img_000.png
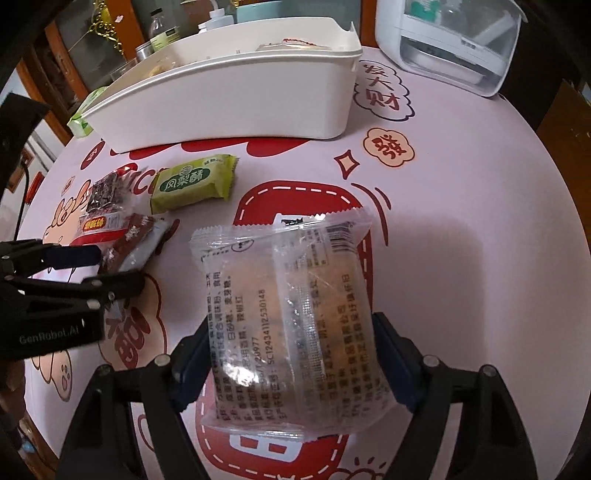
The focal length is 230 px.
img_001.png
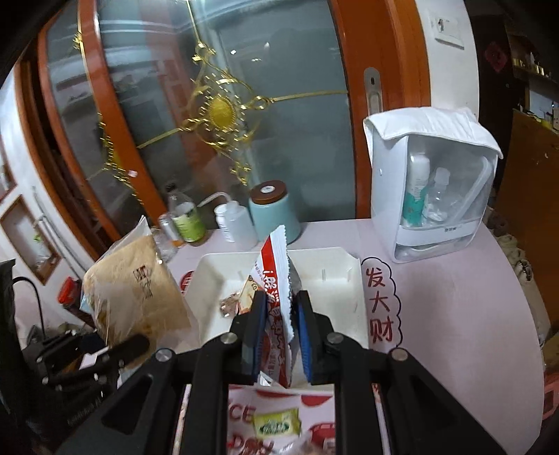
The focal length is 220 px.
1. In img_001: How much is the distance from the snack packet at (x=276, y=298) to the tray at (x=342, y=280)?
32.8 centimeters
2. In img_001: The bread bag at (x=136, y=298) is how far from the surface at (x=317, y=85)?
48.7 centimeters
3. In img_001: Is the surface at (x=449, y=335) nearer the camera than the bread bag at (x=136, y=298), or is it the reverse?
the bread bag at (x=136, y=298)
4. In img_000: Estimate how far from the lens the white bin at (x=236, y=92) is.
13.7 centimeters
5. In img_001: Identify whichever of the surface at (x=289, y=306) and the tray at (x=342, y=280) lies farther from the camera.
the tray at (x=342, y=280)
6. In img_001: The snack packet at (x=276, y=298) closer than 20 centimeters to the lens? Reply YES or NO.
YES
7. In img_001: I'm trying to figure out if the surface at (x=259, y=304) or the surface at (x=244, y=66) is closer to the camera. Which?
the surface at (x=259, y=304)
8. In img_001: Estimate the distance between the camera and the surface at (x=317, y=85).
36.9 centimeters
